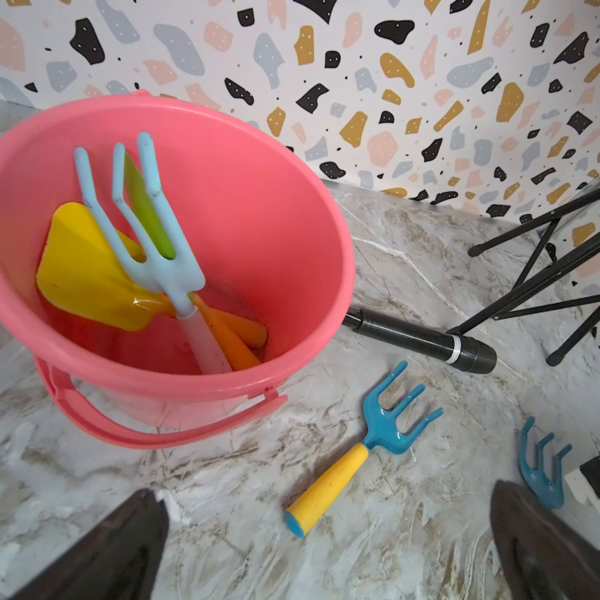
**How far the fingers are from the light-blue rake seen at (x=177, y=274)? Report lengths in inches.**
Close to 8 inches.

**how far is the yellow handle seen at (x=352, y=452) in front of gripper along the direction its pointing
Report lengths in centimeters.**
Looks like 18 centimeters.

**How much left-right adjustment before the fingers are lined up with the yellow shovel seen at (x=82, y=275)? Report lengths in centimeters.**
17 centimeters to the left, roughly.

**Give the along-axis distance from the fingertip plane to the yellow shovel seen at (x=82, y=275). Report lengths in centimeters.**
Still 15 centimeters.

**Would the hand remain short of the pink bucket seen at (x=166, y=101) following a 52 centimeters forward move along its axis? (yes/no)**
no

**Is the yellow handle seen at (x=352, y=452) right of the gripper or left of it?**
For the yellow handle seen at (x=352, y=452), it's right.

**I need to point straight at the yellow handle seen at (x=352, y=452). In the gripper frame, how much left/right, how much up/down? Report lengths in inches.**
Shift 1 inch to the right and 7 inches down.

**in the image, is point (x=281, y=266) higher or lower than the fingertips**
In the image, point (x=281, y=266) appears higher than the fingertips.

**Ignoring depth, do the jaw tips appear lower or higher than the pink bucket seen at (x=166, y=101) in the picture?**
The jaw tips are lower in the picture.

